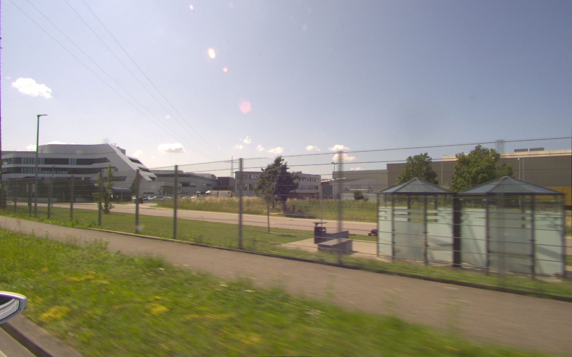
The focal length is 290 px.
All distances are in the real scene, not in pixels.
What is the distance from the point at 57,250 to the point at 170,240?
99.6 inches

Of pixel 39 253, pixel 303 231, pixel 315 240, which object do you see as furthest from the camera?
pixel 303 231

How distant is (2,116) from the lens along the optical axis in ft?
156

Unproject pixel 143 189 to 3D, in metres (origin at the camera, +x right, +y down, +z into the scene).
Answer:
(-4.49, 0.17, 9.22)

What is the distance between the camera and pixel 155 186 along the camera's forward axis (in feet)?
29.2

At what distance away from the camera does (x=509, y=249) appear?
27.6ft

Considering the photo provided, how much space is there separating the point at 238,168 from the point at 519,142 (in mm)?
5333

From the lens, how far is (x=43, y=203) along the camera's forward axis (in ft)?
46.5

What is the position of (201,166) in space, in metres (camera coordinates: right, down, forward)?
(-2.24, -0.46, 7.74)

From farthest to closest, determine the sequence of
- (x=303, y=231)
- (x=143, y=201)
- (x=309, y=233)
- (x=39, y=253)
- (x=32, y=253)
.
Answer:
(x=303, y=231) > (x=309, y=233) > (x=143, y=201) > (x=39, y=253) > (x=32, y=253)

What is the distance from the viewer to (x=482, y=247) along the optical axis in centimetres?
888

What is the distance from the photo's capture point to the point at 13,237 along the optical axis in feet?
25.8

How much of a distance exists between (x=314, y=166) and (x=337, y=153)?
1.70 ft

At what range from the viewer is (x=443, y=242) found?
9.61 metres

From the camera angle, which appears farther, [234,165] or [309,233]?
[309,233]

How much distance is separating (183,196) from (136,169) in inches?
104

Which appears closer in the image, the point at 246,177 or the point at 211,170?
the point at 246,177

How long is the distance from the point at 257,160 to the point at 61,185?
1126 centimetres

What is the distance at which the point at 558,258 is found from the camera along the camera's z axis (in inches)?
319

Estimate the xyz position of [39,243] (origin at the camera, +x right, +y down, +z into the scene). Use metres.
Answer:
(-5.94, 1.37, 7.03)

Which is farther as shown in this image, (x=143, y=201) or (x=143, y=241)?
(x=143, y=201)

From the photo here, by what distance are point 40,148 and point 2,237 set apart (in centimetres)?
1948

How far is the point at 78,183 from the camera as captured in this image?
12.0 metres
